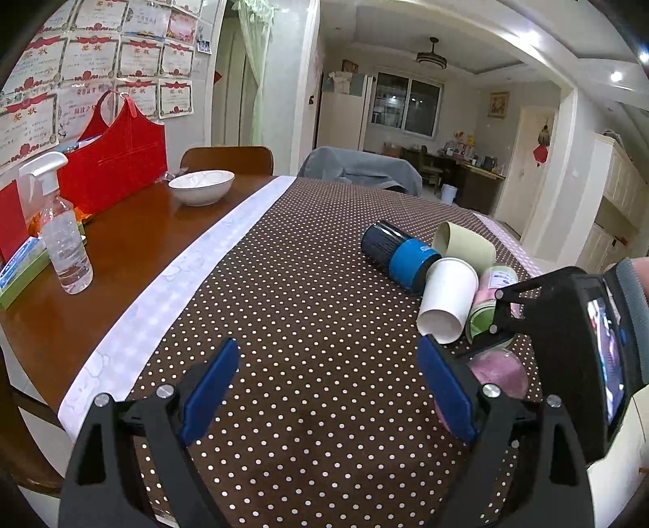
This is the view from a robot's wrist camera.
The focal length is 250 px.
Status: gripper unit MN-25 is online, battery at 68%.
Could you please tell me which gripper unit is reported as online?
The gripper unit reported as online is MN-25.
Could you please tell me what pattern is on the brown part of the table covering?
White polka dots
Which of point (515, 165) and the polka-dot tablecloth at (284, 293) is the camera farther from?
point (515, 165)
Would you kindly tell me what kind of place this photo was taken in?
It appears to be the dining area of a home.
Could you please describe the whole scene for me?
A gripper with blue-padded jaws reaches over a dining table, where several cups and cylindrical containers are grouped together near a phone-like screen. A white bowl, a clear spray bottle and a red bag are on the far left side of the table. Behind it, an archway opens onto another room with a dark window and a desk.
